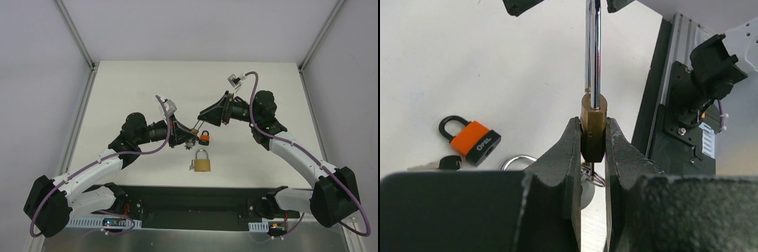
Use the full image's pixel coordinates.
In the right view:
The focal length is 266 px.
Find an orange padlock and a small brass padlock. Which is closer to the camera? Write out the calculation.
Orange padlock: pixel (475, 137), depth ≈ 32.5 cm
Small brass padlock: pixel (595, 115), depth ≈ 12.5 cm
Compare the depths: 12.5 < 32.5
Closer to the camera: small brass padlock
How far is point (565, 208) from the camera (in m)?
0.062
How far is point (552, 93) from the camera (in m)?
0.430
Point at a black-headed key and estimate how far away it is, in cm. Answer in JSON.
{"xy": [439, 162], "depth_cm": 31.1}
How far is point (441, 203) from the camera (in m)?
0.032
